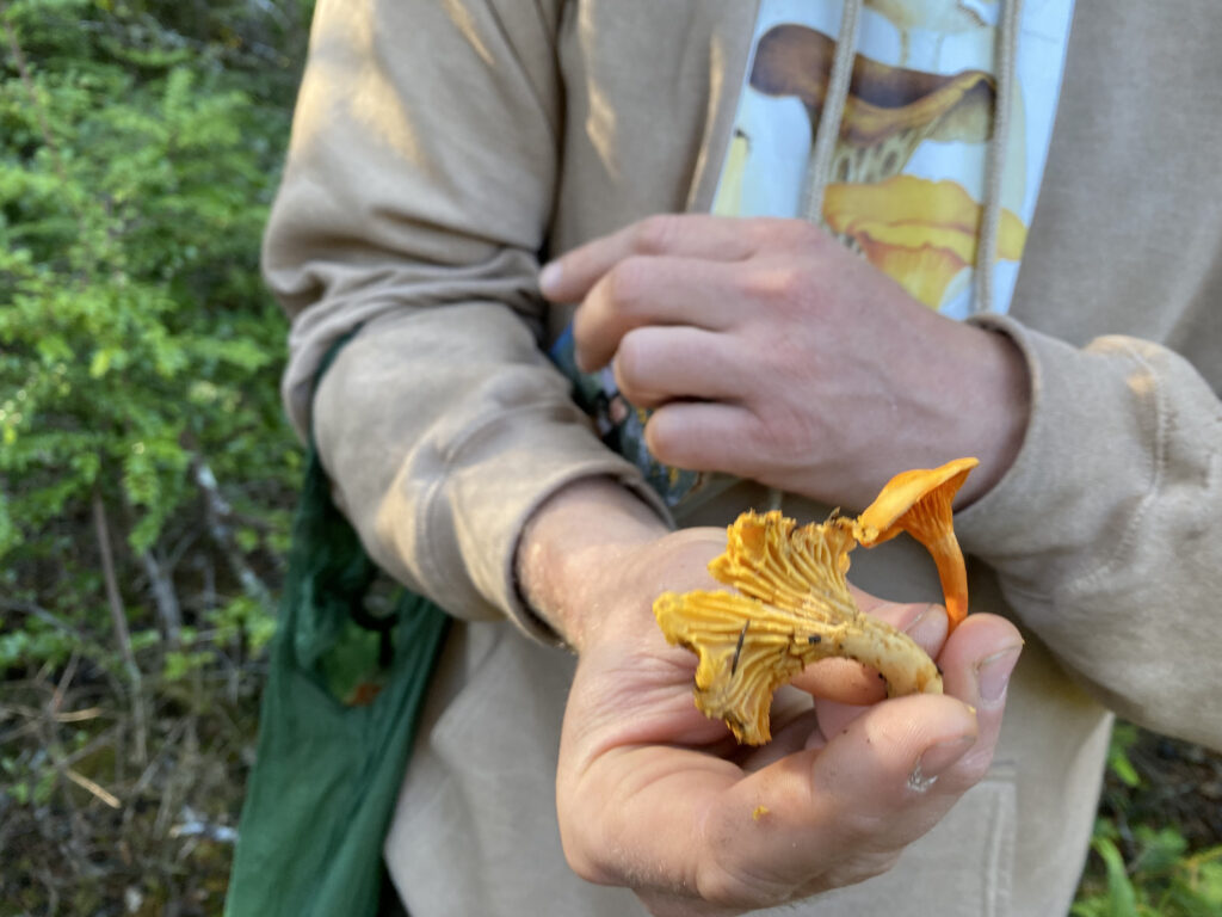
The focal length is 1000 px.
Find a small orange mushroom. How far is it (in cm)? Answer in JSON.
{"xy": [924, 523], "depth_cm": 25.6}
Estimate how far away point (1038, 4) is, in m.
0.344
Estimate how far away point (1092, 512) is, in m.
0.315
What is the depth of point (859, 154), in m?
0.365
